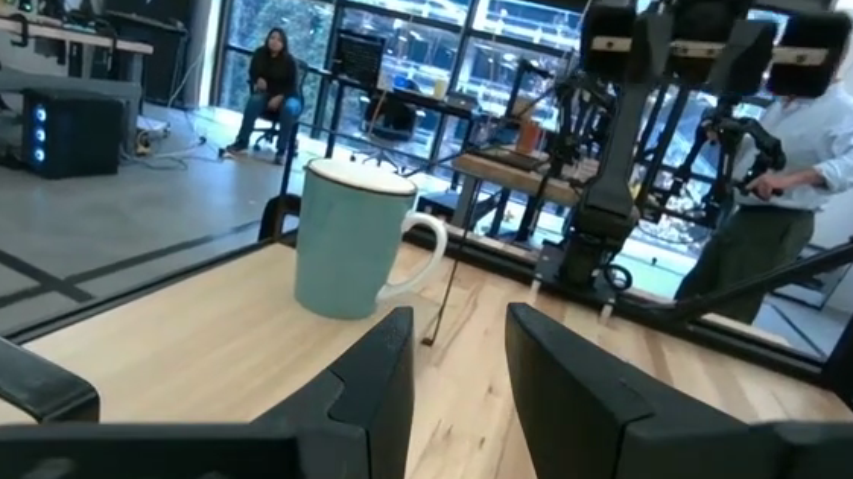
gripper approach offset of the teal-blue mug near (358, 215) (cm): 27
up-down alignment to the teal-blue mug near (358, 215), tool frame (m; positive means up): -0.06
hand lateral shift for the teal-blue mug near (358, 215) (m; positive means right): -0.05
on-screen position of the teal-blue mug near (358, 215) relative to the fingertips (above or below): above
